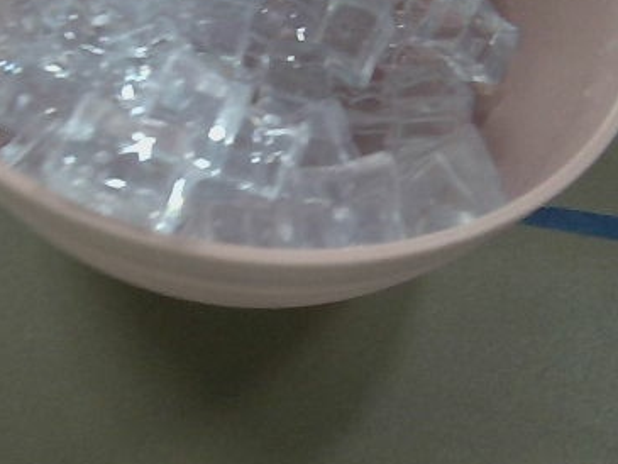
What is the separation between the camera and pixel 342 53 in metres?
0.244

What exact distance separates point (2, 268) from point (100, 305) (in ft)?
0.117

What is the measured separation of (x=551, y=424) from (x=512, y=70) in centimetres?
11.5

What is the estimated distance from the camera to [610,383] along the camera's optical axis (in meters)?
0.274

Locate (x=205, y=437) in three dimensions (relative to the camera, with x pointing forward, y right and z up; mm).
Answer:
(241, -32, -63)

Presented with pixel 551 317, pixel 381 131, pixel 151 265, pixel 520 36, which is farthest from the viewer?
pixel 551 317

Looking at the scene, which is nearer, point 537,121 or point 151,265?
point 151,265

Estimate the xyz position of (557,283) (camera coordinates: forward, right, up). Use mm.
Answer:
(289, 88, -18)

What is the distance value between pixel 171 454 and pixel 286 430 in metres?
0.036

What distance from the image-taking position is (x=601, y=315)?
0.286 meters

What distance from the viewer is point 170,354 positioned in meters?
0.251

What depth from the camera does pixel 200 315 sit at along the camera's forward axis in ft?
0.851

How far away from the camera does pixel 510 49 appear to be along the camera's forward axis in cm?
25.9

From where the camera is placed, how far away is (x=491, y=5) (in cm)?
26.7

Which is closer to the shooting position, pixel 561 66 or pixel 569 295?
pixel 561 66

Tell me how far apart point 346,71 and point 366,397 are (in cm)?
10.3

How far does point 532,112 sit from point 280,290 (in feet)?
0.355

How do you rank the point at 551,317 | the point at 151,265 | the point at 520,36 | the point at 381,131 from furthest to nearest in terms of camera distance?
the point at 551,317 > the point at 520,36 > the point at 381,131 > the point at 151,265

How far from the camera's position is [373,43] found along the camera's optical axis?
247 millimetres

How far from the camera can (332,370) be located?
10.18 inches

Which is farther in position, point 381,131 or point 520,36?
point 520,36

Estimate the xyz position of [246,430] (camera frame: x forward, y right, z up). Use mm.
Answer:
(245, -20, -62)
